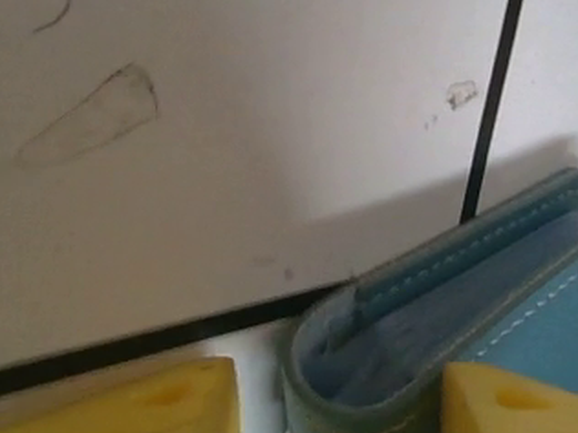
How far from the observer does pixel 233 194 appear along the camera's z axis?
0.090 m

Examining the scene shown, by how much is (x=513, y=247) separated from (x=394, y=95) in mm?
39

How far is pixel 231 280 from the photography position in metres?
0.096

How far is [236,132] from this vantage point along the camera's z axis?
0.284 feet

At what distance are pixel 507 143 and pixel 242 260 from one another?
52 millimetres

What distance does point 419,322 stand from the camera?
0.107 meters

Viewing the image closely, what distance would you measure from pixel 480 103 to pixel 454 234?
0.071 feet

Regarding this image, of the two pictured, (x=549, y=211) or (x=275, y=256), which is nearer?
(x=275, y=256)

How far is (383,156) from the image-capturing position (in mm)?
103

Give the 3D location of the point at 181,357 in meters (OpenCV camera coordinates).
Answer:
(-0.014, 0.018, 0.096)

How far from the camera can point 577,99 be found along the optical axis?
0.127m

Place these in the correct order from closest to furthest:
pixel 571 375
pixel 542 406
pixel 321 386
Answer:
pixel 542 406
pixel 321 386
pixel 571 375

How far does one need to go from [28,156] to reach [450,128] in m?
0.063

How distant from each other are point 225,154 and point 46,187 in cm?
2.1

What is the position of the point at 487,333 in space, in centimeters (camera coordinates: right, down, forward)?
(2.8, 1.6, 10.2)

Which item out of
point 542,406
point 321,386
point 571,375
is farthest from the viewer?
point 571,375

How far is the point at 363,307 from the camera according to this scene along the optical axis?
107mm

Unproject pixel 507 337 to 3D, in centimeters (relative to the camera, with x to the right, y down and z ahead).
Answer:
(3.1, 1.7, 10.5)

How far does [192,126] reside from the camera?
83 millimetres

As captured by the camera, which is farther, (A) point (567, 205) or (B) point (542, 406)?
(A) point (567, 205)

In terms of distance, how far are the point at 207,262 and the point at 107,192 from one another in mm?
18

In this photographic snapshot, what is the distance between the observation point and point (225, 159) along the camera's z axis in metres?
0.087
